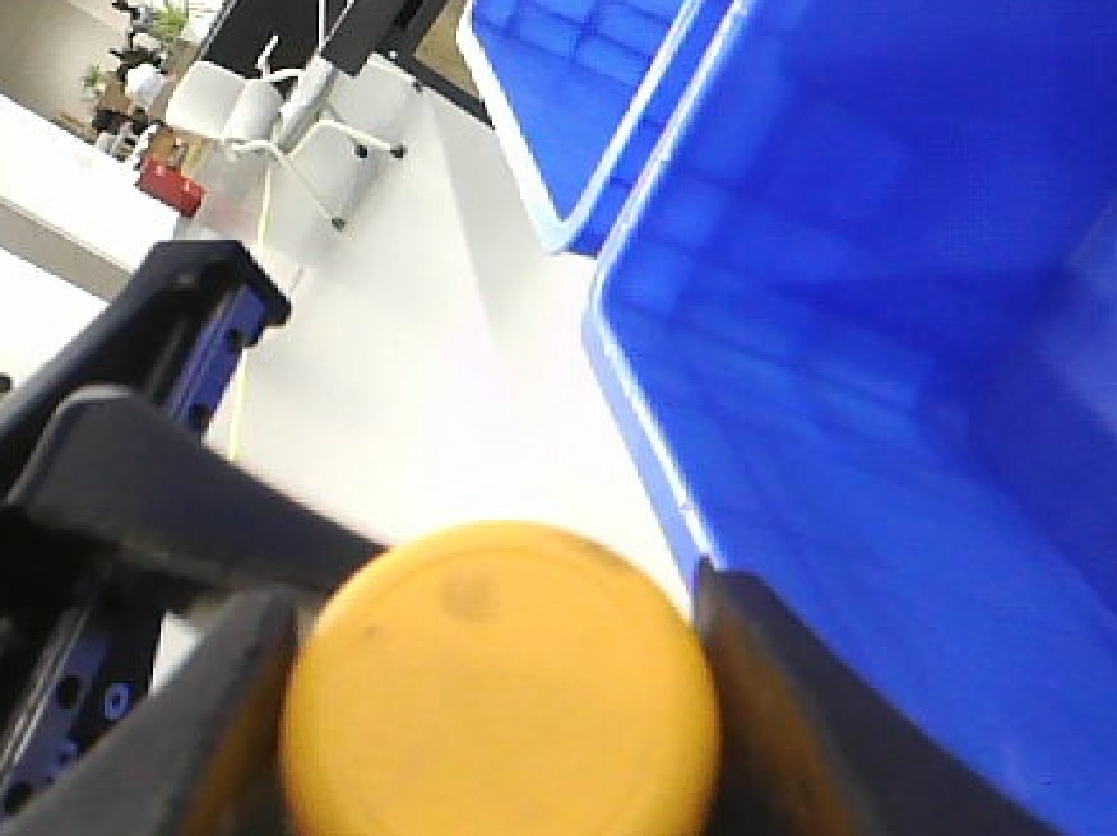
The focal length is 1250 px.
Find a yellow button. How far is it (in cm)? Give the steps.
Position in the image: (498, 725)
Opposite edges: (285, 764), (717, 725)
Size in pixels = sqrt((717 - 285)^2 + (764 - 725)^2) = 434 px
Actual size: about 3.3 cm
Distance from the camera = focal length * actual size / size in pixels = 1250 * 3.3 / 434 = 9.5 cm
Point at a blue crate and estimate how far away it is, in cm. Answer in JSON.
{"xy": [952, 220], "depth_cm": 45.2}
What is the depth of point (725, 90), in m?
0.421
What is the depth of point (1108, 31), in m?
0.427
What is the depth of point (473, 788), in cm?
9.3
